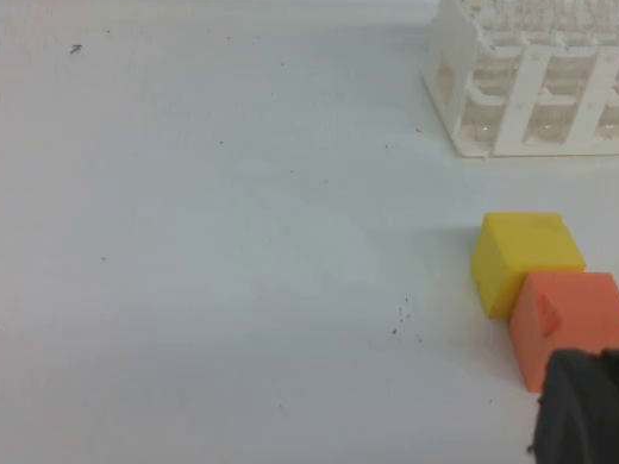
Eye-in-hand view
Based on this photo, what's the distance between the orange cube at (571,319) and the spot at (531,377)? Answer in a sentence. The estimated distance from the spot at (531,377) to the orange cube at (571,319) is 2.8 centimeters.
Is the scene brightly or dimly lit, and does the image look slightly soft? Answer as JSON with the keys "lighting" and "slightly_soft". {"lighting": "bright", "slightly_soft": true}
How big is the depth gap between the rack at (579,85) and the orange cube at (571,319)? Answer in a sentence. The range offset of the rack at (579,85) beyond the orange cube at (571,319) is 10.8 centimeters.
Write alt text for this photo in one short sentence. Two colourful blocks sit near a gripper on a pale, mostly empty surface with a plastic rack in the corner.
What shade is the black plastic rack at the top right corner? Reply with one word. White
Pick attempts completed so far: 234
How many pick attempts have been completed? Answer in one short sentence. So far, 234 pick attempts have been completed.
